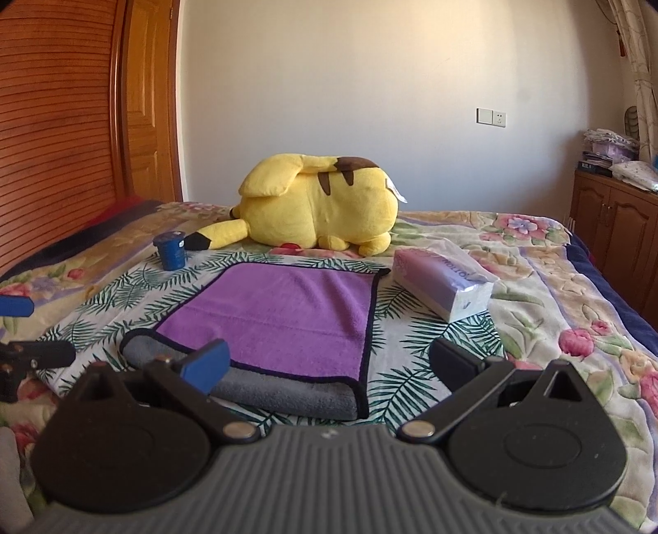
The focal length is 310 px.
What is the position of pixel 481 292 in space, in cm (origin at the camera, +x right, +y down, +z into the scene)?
(21.8, 3.3, 40.3)

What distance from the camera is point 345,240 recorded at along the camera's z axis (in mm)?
695

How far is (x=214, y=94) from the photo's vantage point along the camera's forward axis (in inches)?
61.86

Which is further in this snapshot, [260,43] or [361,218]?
[260,43]

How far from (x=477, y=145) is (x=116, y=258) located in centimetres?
165.9

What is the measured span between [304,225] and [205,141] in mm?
1462

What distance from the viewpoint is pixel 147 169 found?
1.505m

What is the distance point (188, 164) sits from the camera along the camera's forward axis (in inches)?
71.17

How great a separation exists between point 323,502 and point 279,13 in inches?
78.58

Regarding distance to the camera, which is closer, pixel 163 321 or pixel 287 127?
pixel 163 321

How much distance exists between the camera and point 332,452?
0.164ft

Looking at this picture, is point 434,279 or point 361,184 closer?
point 434,279

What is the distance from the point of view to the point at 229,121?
1.635m

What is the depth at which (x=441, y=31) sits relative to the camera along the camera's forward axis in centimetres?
117.7

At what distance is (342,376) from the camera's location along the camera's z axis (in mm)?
287

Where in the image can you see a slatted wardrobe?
[53, 142]

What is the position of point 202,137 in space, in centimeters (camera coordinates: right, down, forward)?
(-83.0, -85.7, 170.9)

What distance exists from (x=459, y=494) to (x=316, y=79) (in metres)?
1.777
